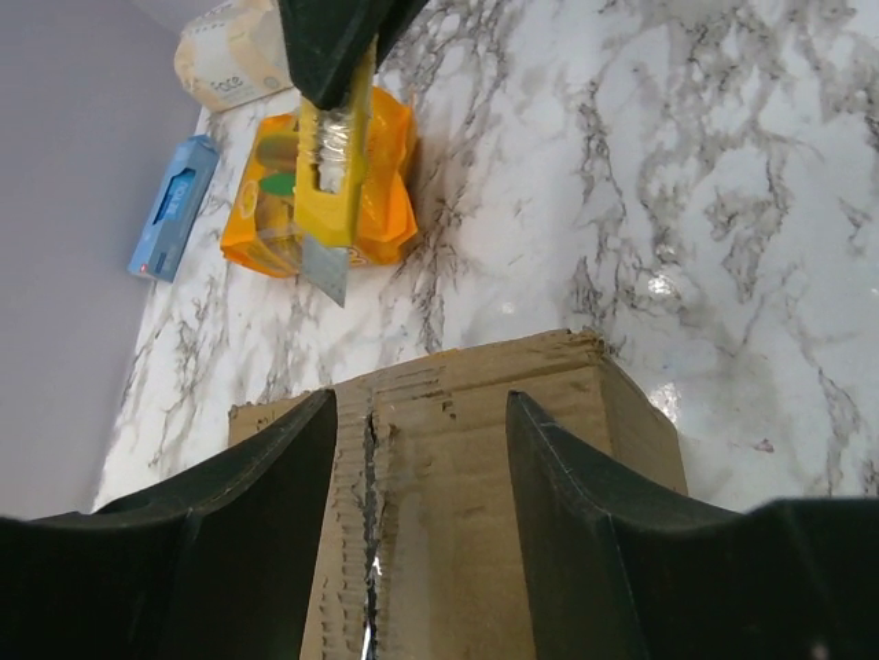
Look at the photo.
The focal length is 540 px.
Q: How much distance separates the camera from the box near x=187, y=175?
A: 60.4cm
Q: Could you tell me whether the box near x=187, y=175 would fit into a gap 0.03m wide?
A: no
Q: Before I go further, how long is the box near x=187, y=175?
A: 17.4cm
